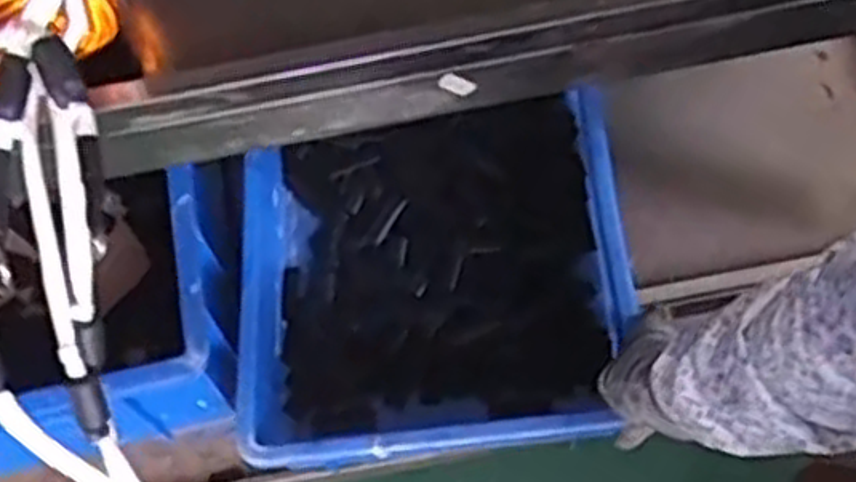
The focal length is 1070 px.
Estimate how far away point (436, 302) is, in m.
0.777
